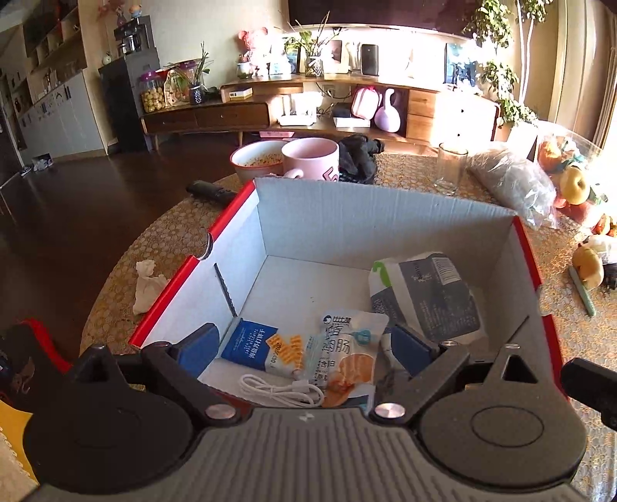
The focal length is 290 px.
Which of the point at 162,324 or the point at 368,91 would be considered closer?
the point at 162,324

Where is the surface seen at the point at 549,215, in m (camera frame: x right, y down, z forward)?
(0.423, -0.073, 0.364)

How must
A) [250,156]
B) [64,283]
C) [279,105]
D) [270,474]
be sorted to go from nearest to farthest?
[270,474]
[250,156]
[64,283]
[279,105]

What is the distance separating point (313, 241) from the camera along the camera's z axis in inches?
12.68

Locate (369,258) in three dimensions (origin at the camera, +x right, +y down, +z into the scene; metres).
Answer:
(0.070, 0.001, 0.316)

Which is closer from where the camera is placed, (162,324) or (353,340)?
(162,324)

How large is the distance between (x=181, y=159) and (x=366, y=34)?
5.047 ft

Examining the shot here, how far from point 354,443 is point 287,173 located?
34.2 cm

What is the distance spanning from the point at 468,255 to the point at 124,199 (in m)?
1.948

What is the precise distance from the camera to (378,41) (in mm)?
1375

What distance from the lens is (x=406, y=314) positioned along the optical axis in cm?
24.4

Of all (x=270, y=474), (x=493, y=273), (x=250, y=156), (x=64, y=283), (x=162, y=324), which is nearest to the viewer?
(x=270, y=474)

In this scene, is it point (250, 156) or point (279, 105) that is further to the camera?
point (279, 105)

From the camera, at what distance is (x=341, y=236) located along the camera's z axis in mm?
307

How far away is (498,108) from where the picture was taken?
1141mm

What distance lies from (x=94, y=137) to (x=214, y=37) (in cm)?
162.1

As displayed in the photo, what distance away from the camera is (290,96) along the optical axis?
1.680 meters

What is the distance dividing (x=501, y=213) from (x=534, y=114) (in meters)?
1.579

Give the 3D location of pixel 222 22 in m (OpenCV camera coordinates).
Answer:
(-0.597, -1.689, 1.499)

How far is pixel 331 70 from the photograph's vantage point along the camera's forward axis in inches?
60.69

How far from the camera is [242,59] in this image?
161.6 cm

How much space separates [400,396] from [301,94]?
1931mm

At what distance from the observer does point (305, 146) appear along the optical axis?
1.330ft
